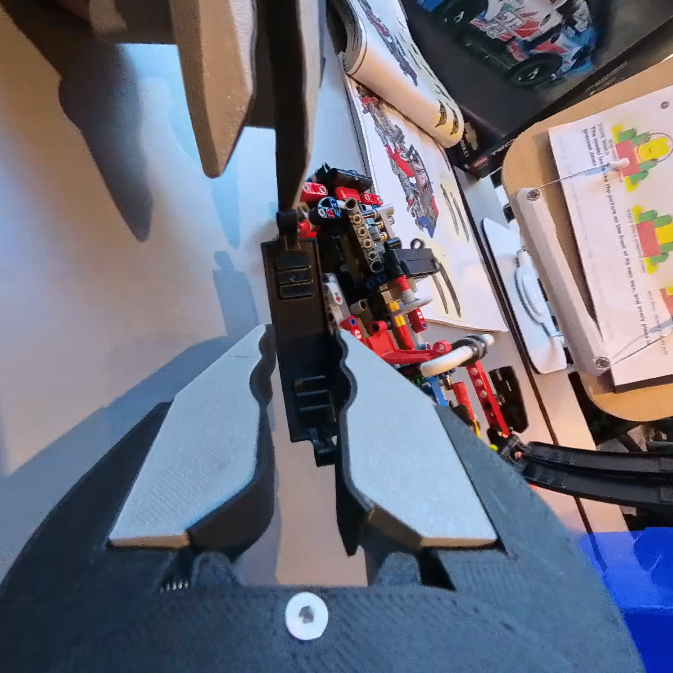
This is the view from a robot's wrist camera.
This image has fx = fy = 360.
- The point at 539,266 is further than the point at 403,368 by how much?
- Approx. 8.9 inches
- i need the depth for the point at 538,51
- Approx. 19.5 inches
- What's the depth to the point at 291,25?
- Approx. 6.0 inches
